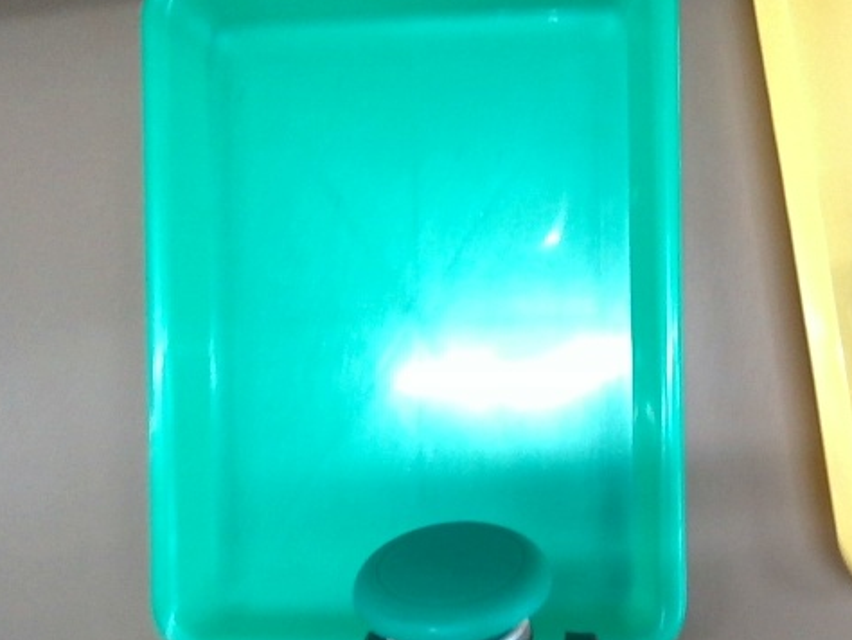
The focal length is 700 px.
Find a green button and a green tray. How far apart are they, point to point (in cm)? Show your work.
Green button: pixel (444, 585), depth: about 13.3 cm
Green tray: pixel (412, 186), depth: about 34.6 cm
Difference in the image plane: about 15.5 cm
Depth difference = 34.6 - 13.3 = 21.3 cm
Total distance = sqrt(difference in the image plane^2 + depth difference^2) = sqrt(15.5^2 + 21.3^2) = 26.3 cm
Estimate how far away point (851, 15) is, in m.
0.335
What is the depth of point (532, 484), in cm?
34.4
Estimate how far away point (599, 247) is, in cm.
34.2
